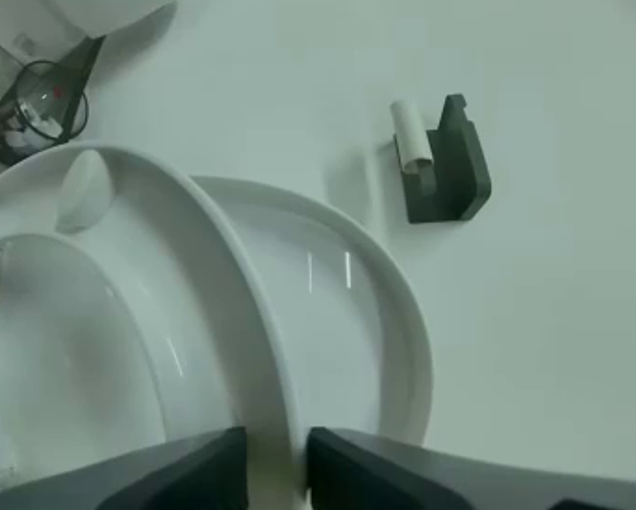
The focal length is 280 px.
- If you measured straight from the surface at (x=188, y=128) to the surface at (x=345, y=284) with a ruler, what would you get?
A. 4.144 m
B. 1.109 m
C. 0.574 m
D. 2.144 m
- C
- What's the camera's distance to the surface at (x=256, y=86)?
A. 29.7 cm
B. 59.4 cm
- B
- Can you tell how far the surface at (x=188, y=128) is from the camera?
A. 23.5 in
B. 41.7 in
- A
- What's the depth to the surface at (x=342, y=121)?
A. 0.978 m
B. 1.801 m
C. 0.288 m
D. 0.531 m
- D
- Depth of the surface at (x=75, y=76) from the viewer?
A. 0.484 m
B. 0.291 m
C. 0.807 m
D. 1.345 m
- C
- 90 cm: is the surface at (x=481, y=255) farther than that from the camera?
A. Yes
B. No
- B
